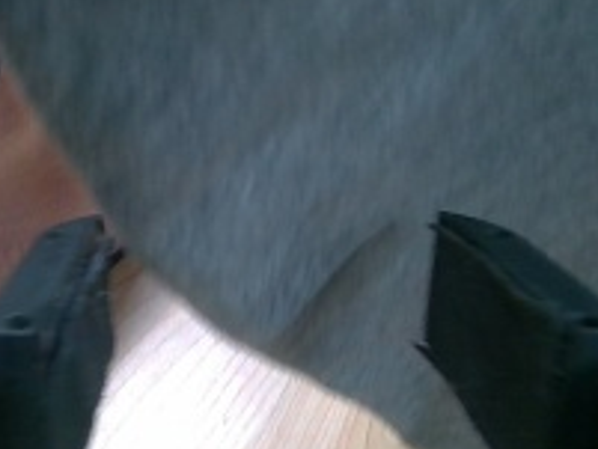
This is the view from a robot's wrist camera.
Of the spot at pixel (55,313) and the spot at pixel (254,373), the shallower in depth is the spot at pixel (55,313).
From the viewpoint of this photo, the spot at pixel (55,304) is 76 mm away.
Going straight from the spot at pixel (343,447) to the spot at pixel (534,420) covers 189 mm.
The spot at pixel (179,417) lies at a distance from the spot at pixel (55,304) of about 180 mm.
